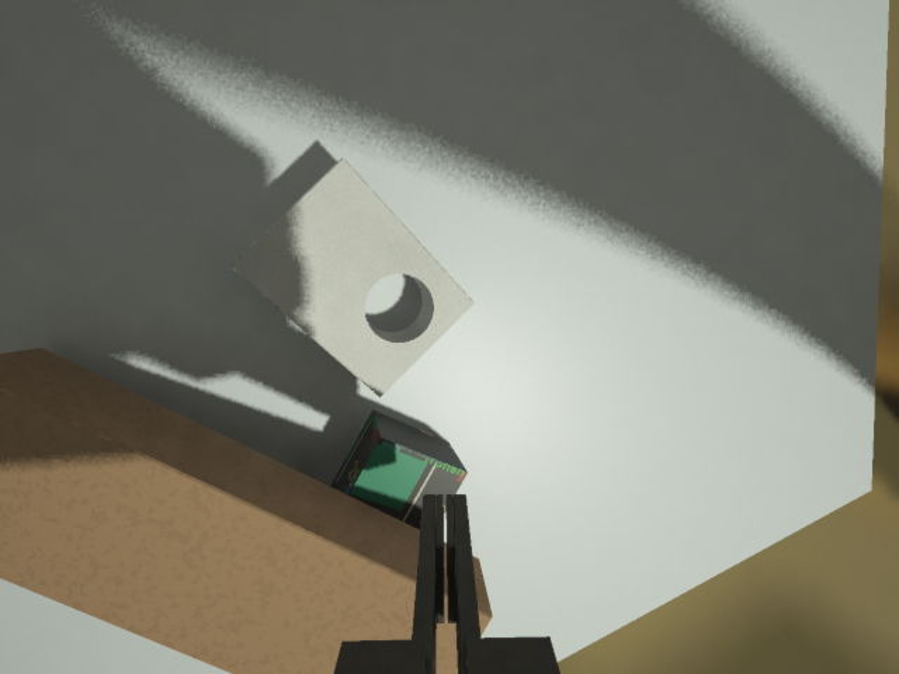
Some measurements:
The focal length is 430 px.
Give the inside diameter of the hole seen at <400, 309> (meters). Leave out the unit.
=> 0.02
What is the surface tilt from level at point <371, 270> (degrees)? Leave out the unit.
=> 0
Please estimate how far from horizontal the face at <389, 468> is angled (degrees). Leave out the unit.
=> 0
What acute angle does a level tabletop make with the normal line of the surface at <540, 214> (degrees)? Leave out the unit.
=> 90
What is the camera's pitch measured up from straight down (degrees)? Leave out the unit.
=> 21
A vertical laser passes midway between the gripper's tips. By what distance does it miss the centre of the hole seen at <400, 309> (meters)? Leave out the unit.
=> 0.05
